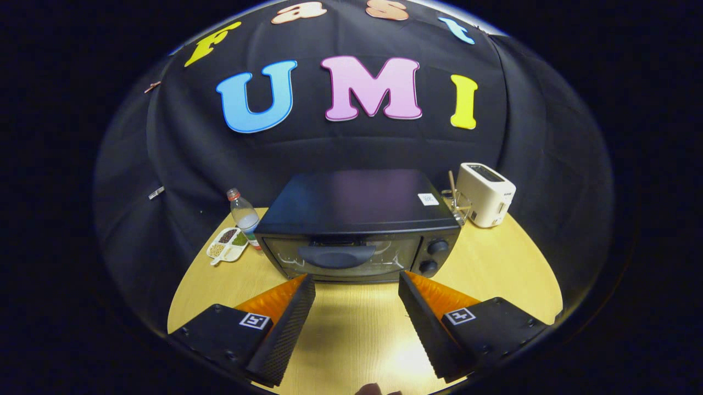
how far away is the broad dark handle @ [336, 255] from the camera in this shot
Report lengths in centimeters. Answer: 24.6 cm.
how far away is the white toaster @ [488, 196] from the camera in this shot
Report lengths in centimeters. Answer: 42.9 cm.
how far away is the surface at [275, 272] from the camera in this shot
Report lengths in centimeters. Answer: 37.5 cm.
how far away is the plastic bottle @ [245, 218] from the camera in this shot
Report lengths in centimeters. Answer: 35.6 cm.
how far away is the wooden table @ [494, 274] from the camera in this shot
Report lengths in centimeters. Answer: 30.8 cm.
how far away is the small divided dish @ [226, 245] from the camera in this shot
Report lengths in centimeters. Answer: 44.6 cm.
